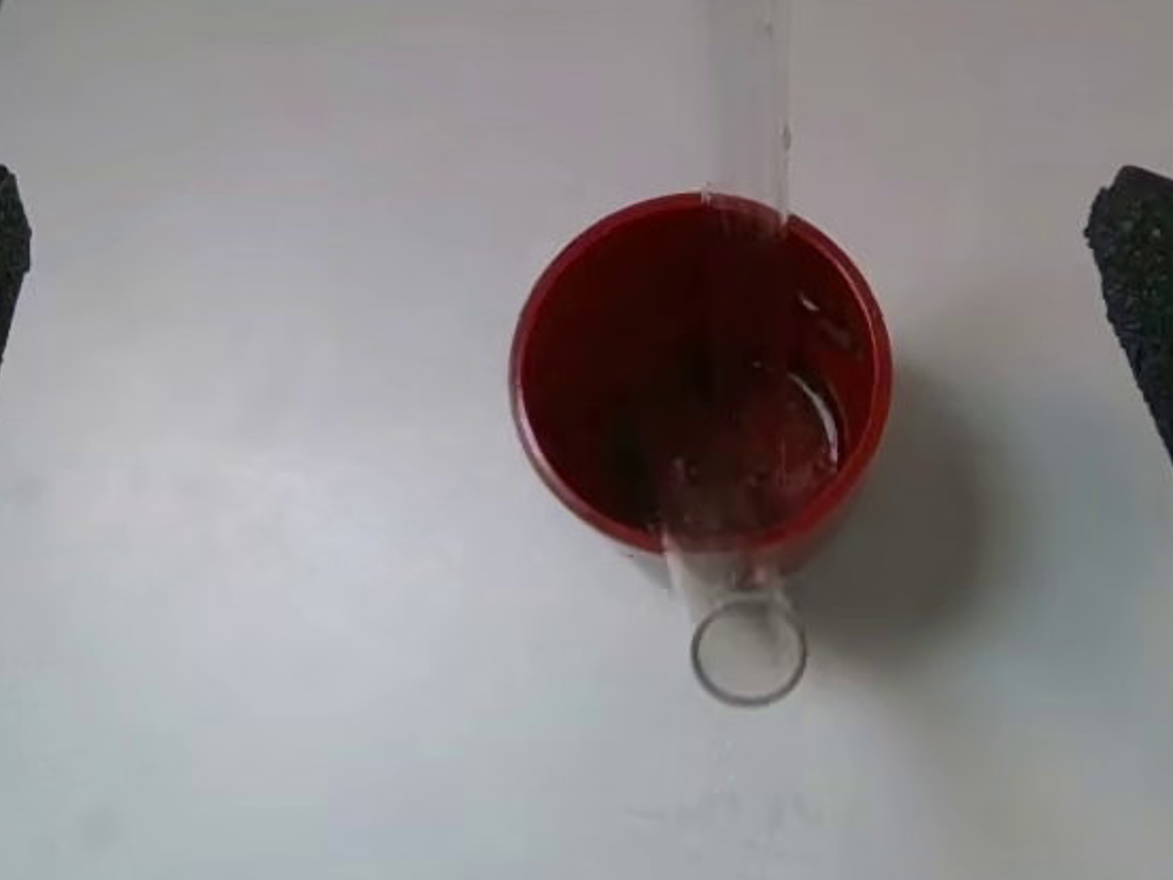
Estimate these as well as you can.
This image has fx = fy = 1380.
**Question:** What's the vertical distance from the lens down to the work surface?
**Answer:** 15.1 inches

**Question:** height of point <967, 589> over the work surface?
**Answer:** 0.0 inches

